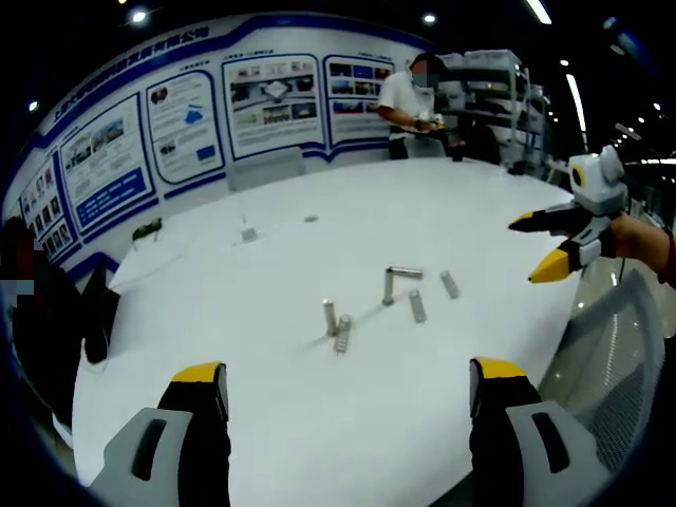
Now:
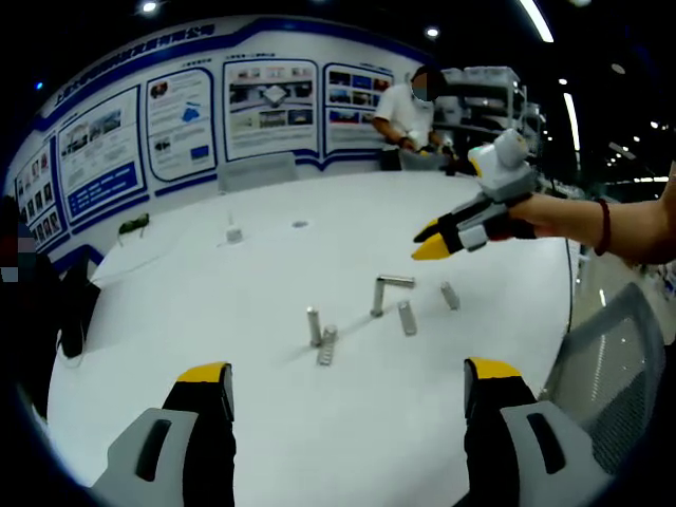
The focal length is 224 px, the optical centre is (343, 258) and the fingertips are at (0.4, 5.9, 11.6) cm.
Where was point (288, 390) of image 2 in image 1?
[307, 377]
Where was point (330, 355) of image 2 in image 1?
[346, 343]
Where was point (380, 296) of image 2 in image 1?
[390, 286]
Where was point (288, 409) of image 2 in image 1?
[307, 395]
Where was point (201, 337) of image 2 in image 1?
[220, 335]
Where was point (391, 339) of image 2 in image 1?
[402, 326]
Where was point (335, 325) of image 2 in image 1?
[349, 315]
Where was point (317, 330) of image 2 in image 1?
[333, 320]
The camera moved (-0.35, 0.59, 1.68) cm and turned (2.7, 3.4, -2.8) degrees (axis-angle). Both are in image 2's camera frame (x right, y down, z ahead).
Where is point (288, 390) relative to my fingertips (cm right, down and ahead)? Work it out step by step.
Same point in image 1: (307, 377)
Lens distortion: too large to triangulate
Depth by eye ≈ 20.0 cm
Right of the camera ≈ -5.7 cm
Down from the camera ≈ 13.7 cm
From the fingertips = (right, down, depth) − fingertips = (-5.7, 13.7, 20.0) − (0.4, 5.9, 11.6) = (-6.1, 7.8, 8.4) cm
If I closed now, would that point be between the fingertips? no
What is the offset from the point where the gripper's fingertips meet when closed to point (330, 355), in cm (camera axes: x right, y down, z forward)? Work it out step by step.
Same point in image 1: (346, 343)
Lens distortion: small
Corrected for the turn = (346, 343) rotated by (-2.7, -3.4, 2.8) degrees = (328, 355)
Shift in x = 328 − 330 = -2 px, too small to triangulate
Depth by eye ≈ 24.1 cm
Right of the camera ≈ -1.5 cm
Down from the camera ≈ 11.1 cm
From the fingertips = (right, down, depth) − fingertips = (-1.5, 11.1, 24.1) − (0.4, 5.9, 11.6) = (-1.9, 5.2, 12.5) cm
If I closed now, would that point be between the fingertips? no
